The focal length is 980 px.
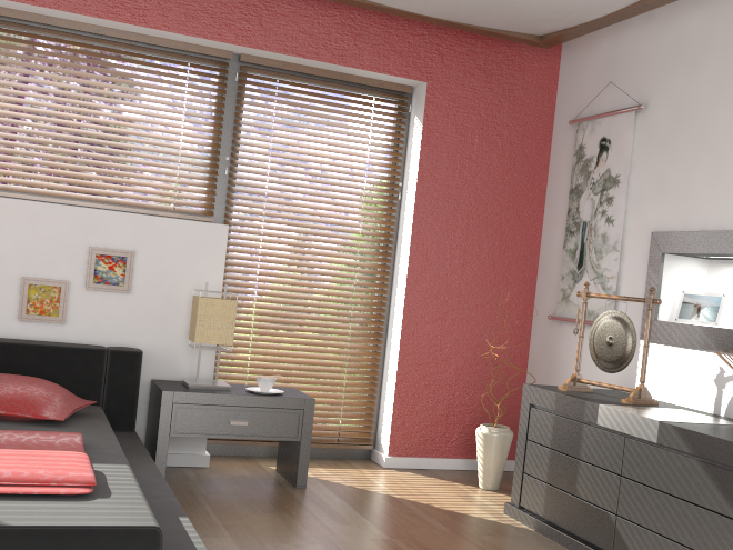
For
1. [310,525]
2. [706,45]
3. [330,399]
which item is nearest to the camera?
[310,525]

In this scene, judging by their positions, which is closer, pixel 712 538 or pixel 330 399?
pixel 712 538

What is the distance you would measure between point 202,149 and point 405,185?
1120 mm

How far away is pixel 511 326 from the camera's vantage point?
556cm

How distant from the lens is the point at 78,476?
9.50 ft

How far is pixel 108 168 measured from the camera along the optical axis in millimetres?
5074

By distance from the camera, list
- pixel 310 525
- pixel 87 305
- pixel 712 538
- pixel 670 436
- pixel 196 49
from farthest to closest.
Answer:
pixel 196 49 → pixel 87 305 → pixel 310 525 → pixel 670 436 → pixel 712 538

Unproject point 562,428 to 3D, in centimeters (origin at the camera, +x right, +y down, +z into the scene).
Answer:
(83, 65, 410)

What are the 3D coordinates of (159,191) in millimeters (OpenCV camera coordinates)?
(-1044, -420, 5107)

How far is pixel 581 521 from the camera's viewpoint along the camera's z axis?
389 centimetres

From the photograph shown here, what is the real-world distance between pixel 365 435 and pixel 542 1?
2506 millimetres

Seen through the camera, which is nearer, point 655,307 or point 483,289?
point 655,307

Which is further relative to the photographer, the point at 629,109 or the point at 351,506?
the point at 629,109

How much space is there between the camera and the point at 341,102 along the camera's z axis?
17.9 feet

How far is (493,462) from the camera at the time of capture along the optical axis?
494cm

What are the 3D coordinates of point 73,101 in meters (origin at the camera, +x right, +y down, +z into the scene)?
(-1.42, -0.84, 4.96)

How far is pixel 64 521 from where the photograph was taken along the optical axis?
256cm

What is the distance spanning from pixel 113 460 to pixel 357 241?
242 centimetres

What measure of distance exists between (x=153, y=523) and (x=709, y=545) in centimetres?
178

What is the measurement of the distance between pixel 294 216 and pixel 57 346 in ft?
4.72

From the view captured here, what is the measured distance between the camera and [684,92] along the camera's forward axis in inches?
176

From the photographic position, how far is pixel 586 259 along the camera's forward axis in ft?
16.7

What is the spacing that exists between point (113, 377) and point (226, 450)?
35.9 inches
